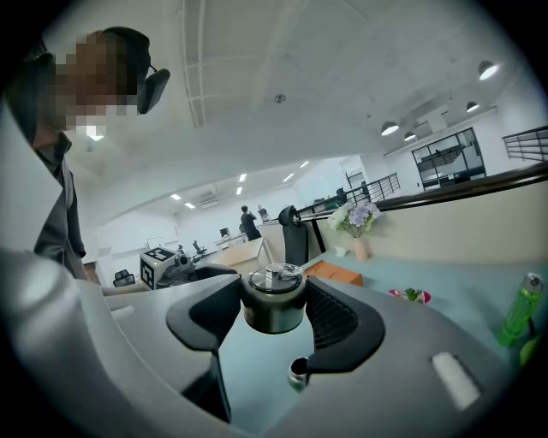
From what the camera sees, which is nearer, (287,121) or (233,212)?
(287,121)

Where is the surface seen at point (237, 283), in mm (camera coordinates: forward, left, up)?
(94, 30, -57)

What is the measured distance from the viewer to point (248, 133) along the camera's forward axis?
2.427 meters

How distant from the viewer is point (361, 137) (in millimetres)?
3570

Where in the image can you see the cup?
(296, 373)

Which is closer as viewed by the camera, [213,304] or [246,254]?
[213,304]

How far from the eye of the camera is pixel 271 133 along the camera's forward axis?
2582mm

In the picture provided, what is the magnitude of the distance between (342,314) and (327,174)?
5846 mm

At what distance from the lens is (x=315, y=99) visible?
2.363 m

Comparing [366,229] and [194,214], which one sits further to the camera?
[194,214]

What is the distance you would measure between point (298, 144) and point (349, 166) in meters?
3.020

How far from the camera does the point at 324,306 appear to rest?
0.072m

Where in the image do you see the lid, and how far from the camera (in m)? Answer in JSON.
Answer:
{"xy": [275, 299], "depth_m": 0.082}

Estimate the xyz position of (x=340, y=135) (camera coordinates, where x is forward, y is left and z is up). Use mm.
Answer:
(3218, -1932, 2290)

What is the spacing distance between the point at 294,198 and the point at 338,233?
15.899 ft

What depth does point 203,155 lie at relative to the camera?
2169 mm

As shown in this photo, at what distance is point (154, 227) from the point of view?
354.5cm

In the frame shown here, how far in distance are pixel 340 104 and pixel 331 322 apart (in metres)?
4.127

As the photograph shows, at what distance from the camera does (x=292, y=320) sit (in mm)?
85
